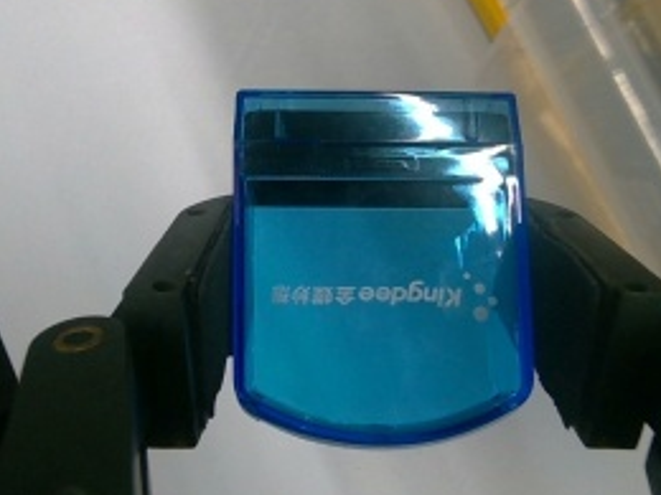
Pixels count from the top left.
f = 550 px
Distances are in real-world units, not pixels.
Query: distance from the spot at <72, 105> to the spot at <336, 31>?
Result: about 15.3 centimetres
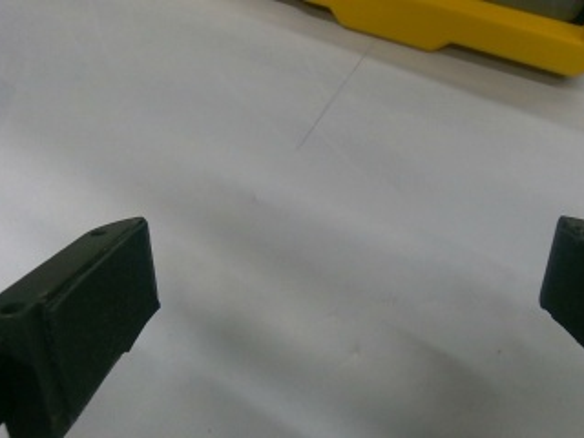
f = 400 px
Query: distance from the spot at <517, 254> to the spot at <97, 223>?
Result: about 14.2 centimetres
